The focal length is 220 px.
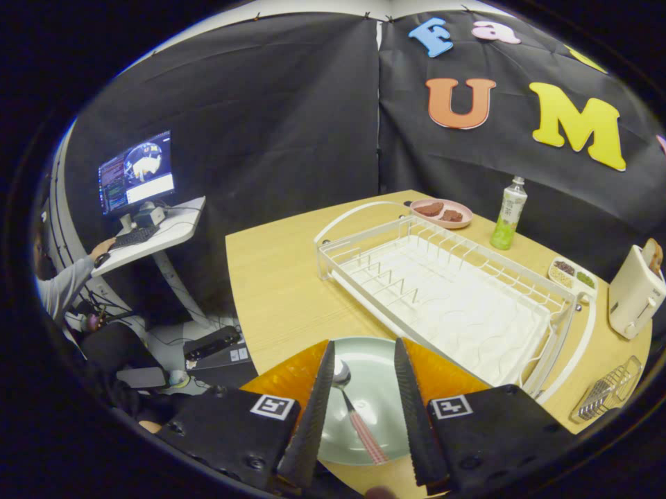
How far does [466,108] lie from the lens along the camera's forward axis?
1.833 ft

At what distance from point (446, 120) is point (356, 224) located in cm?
64.2

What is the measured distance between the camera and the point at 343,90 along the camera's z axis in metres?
0.75

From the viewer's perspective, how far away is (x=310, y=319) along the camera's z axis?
0.32 meters

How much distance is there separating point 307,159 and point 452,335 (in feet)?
3.02

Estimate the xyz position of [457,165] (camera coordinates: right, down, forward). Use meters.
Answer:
(0.468, -0.386, 0.713)

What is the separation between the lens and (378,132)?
0.93 m

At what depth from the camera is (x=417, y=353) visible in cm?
10.7

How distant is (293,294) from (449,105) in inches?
36.82

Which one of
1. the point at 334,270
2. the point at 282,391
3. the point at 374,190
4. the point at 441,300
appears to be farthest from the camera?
the point at 374,190

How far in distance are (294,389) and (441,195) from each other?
94.4 cm

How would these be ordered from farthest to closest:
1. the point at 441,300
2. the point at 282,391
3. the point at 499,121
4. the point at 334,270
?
1. the point at 499,121
2. the point at 334,270
3. the point at 441,300
4. the point at 282,391

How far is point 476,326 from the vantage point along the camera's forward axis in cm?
26.0

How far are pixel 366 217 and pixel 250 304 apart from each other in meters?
0.43

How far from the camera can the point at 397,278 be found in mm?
372

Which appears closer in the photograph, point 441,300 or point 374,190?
point 441,300

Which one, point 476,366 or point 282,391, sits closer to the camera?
point 282,391

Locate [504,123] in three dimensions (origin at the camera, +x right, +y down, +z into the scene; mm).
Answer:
(555, -516, 467)

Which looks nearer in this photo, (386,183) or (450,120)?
(450,120)

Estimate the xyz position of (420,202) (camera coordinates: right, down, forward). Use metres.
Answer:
(0.287, -0.182, 0.690)

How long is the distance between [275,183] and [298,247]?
54.9cm

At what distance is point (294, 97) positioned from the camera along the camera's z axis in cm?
71.0

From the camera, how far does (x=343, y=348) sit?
24.1 cm
